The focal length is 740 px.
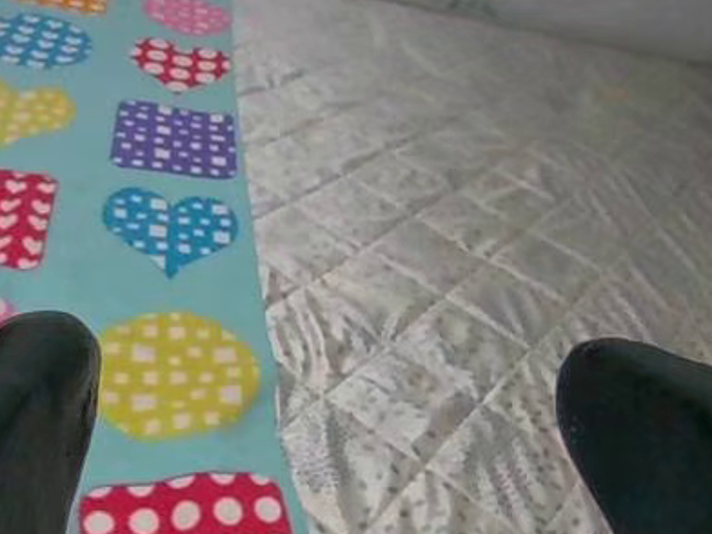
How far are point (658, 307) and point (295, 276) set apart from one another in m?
0.398

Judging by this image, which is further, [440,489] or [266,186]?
[266,186]

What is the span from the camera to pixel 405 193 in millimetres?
855

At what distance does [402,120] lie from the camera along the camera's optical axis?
993mm

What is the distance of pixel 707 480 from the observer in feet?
0.244

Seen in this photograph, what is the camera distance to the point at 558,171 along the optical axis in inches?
39.62

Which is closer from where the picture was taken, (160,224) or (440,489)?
(440,489)

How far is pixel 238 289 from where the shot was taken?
25.45 inches

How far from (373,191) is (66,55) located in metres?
0.394

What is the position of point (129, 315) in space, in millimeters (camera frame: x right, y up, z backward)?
(-181, -39, -585)

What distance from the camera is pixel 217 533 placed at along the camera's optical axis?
1.491 ft

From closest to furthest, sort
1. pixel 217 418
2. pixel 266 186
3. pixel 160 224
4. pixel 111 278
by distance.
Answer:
pixel 217 418, pixel 111 278, pixel 160 224, pixel 266 186

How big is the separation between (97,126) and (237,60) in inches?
10.58

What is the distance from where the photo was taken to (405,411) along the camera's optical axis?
594 millimetres

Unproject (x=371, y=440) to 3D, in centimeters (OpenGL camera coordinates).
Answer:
(1.2, -13.2, -56.1)

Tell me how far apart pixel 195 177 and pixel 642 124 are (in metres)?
0.777

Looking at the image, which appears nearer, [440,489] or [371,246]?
[440,489]

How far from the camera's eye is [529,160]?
1006 mm

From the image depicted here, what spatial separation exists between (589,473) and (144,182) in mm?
680

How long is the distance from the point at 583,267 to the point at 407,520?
1.378 ft

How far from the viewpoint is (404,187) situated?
861mm

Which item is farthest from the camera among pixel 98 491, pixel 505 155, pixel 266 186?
pixel 505 155

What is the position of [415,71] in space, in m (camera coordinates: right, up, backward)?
(0.087, 0.286, -1.130)
